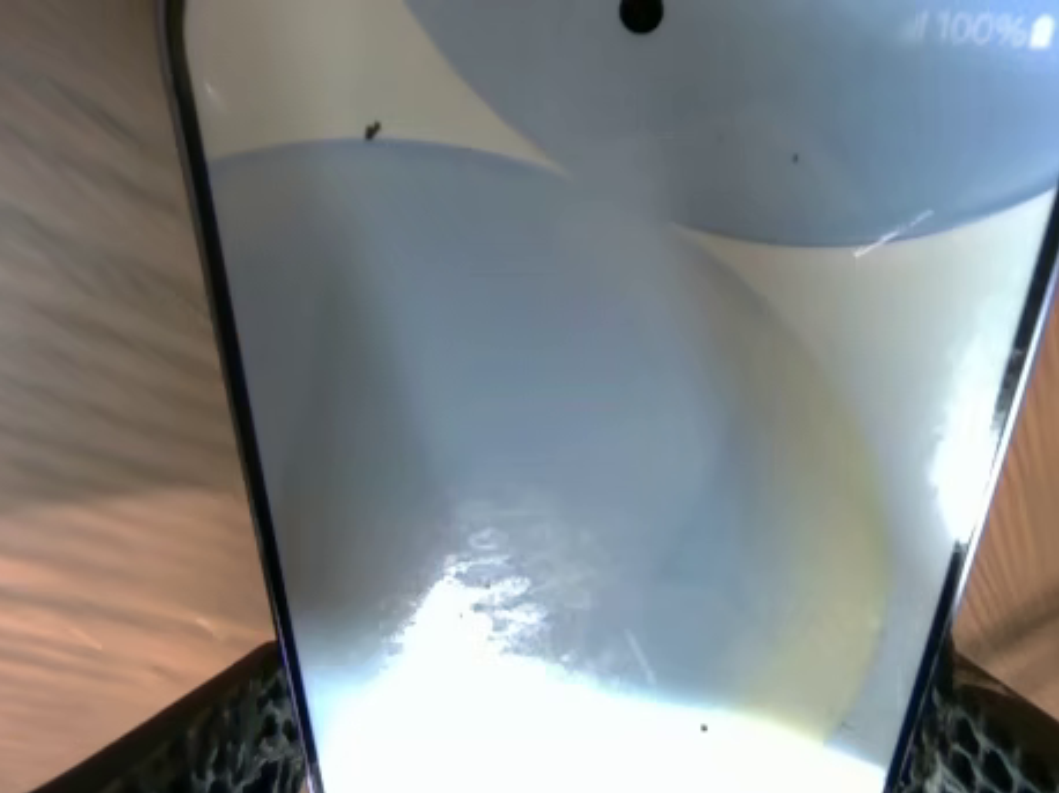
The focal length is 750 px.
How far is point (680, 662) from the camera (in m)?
0.09
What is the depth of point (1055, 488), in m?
0.26
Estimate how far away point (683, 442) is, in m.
0.07
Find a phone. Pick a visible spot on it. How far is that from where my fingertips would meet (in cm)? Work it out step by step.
Where the fingertips would meet: pixel (614, 683), depth ≈ 9.5 cm
Phone: pixel (632, 243), depth ≈ 6.5 cm
Ahead = object depth - fingertip depth = 6.5 - 9.5 = -3.0 cm
Right of the fingertips ≈ 0.2 cm
Down from the fingertips ≈ -4.9 cm
Total distance = √(ahead² + right² + down²) = √((-3.0)² + 0.2² + (-4.9)²) = 5.7 cm
